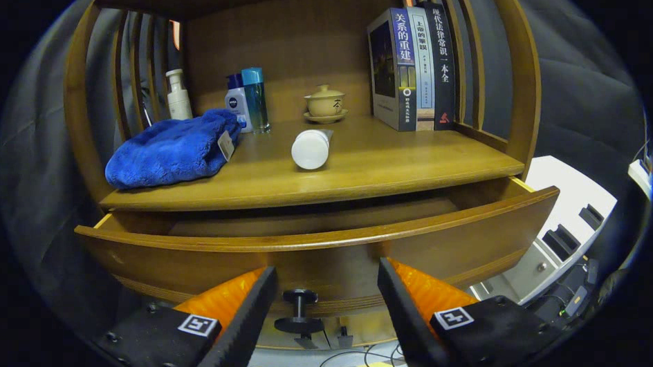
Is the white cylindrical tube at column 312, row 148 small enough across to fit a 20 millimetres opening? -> nope
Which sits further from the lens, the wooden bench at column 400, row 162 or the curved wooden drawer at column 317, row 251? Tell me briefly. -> Farther: the wooden bench
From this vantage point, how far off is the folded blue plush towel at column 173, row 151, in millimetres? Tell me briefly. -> Maybe 221 millimetres.
